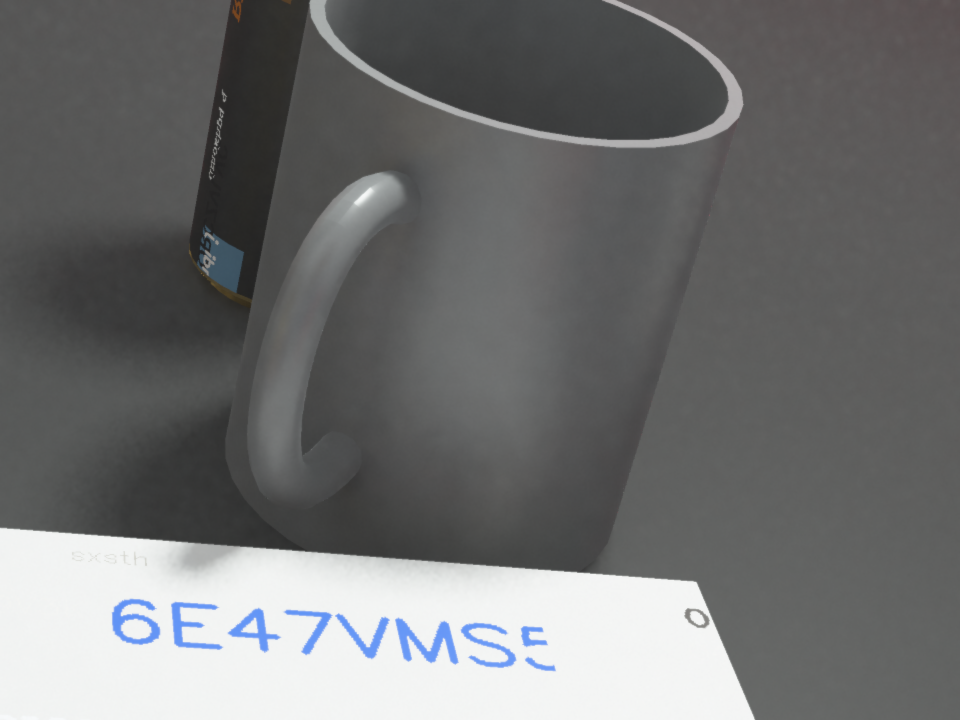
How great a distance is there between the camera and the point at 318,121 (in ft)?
1.331

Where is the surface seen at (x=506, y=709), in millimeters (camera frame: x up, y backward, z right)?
(-61, -366, 5)

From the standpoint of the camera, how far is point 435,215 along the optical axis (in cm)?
39.3

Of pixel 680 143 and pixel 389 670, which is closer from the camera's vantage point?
pixel 389 670

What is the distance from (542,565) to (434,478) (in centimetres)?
3.6

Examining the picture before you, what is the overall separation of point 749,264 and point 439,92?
0.545 ft

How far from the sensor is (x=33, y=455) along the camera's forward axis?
44.4 cm

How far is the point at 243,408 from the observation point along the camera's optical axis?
1.465 feet

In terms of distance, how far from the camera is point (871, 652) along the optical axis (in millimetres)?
451

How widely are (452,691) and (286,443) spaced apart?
0.183 feet

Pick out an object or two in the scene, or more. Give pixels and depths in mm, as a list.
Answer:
- mug [473, 275]: 398 mm

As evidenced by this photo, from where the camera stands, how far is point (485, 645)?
380mm

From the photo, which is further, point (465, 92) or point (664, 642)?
point (465, 92)

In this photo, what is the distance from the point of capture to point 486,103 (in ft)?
1.550

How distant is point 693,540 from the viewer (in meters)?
0.473

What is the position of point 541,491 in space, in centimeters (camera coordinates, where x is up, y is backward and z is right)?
(-2.7, -42.7, 1.3)

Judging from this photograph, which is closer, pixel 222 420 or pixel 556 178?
pixel 556 178

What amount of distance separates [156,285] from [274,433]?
14.6cm
